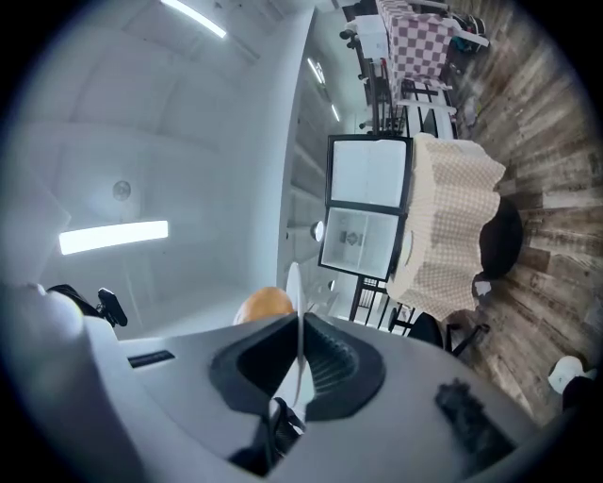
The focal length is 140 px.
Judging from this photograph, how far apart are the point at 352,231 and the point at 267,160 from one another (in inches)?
69.28

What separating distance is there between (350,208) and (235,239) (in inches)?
89.48

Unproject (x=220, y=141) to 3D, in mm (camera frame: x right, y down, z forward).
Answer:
(-1593, -1961, 2174)

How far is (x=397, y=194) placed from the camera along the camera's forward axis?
63.2cm

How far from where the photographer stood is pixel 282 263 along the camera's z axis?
2226 mm

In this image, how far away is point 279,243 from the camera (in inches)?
81.84

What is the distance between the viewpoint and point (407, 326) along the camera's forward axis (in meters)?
0.91

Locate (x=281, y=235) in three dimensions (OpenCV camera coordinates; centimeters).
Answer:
(-31.4, -10.4, 207.9)

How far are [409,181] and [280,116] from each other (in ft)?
7.24

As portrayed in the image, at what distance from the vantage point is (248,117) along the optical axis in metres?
2.01

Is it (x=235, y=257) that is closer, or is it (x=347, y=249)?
(x=347, y=249)

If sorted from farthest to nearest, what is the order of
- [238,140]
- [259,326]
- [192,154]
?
[238,140], [192,154], [259,326]

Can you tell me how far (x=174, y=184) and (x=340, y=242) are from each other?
2.61m

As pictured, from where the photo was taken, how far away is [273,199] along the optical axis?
1997 millimetres

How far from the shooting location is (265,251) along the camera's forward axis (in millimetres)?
2187

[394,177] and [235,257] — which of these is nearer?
[394,177]

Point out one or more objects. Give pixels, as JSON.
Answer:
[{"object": "food", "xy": [265, 305]}]

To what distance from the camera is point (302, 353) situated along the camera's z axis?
9.8cm
